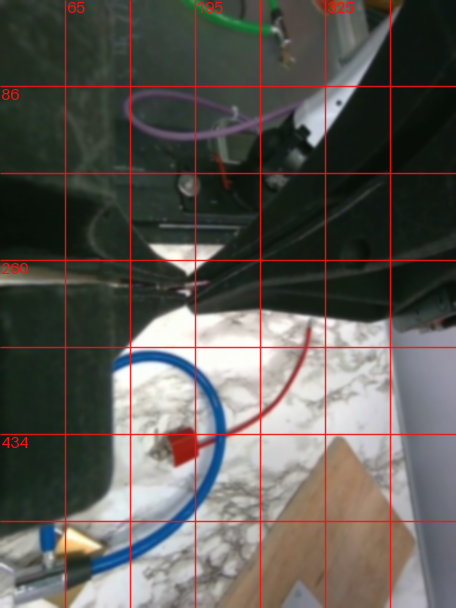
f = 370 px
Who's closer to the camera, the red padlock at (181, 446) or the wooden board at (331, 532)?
red padlock
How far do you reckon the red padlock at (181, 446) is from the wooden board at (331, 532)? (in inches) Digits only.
10.0
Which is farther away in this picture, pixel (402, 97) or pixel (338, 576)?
pixel (338, 576)
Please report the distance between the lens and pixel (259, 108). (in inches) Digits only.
21.2
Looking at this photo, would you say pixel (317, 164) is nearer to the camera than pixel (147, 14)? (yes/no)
yes
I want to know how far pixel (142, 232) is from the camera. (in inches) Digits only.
17.2
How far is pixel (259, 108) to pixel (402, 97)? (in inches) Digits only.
20.6
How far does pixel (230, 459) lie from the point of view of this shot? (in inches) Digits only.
17.6
